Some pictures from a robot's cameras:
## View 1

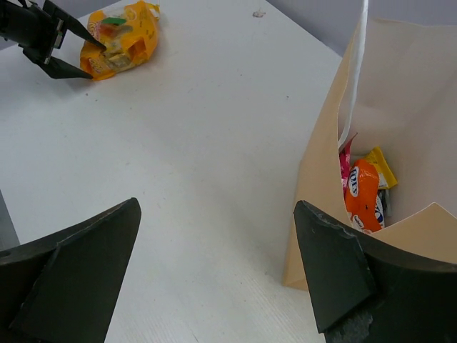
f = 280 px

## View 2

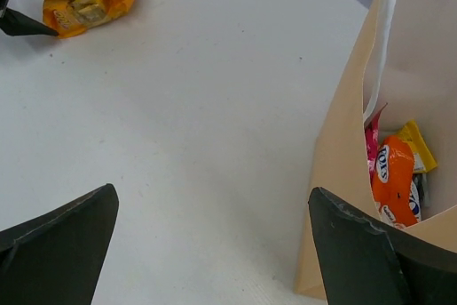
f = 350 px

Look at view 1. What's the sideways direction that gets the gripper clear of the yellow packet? left
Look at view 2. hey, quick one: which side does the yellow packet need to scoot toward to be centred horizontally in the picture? left
